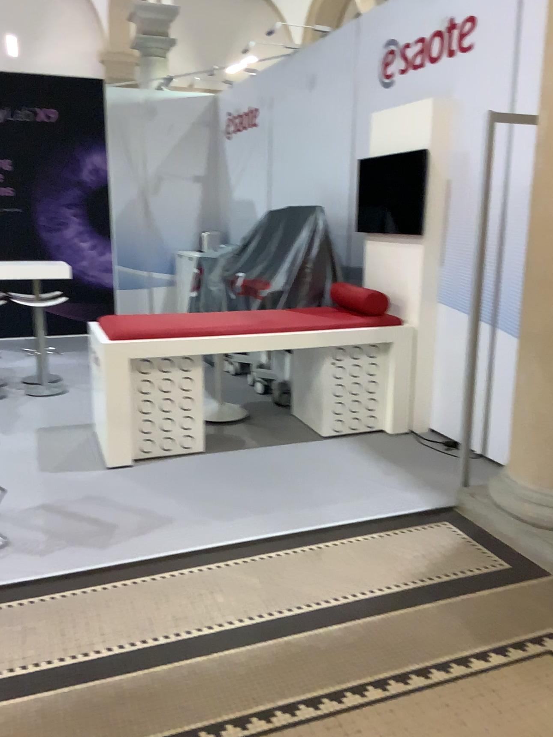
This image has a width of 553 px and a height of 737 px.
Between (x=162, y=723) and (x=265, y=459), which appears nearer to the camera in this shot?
(x=162, y=723)

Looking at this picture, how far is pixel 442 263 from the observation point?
14.4ft

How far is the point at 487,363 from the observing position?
3511mm

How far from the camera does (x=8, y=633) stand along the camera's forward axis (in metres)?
2.45

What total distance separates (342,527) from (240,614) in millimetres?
882

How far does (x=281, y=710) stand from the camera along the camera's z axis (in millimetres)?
2074

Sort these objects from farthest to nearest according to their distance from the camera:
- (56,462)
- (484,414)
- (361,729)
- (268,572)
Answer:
(56,462) → (484,414) → (268,572) → (361,729)

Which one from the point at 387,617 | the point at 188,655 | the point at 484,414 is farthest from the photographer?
the point at 484,414

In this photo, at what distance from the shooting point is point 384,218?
15.1 ft

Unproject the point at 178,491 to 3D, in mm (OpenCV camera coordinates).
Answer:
(-526, 664, 3686)

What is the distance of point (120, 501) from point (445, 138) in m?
2.90

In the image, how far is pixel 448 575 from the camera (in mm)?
2848

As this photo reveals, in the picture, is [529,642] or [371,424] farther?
[371,424]

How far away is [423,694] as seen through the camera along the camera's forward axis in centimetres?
215

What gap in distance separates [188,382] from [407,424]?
1.58m

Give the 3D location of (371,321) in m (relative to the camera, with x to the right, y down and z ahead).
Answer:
(0.63, -0.31, 4.51)

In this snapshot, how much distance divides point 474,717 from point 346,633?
551 millimetres

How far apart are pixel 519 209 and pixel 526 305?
928mm

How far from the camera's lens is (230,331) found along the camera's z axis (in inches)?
169

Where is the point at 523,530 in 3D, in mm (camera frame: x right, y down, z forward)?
(1111, 731, 3065)

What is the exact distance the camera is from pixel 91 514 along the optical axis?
340cm

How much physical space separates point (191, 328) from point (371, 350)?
1.22 m
